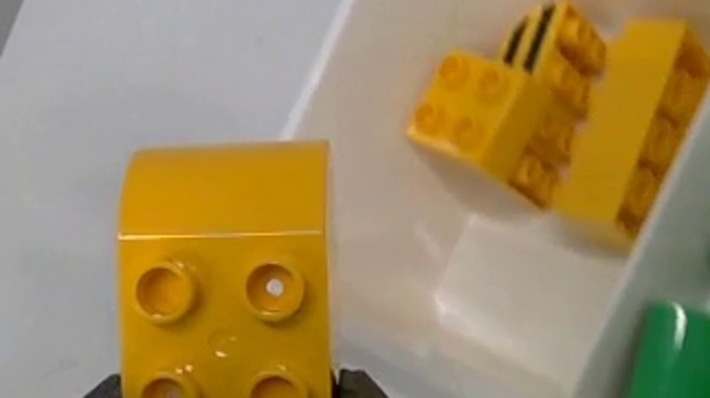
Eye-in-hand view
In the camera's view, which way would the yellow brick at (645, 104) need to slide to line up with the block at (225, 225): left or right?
left
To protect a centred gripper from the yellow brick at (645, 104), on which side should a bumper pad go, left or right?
right
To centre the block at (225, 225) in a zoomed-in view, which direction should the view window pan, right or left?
left
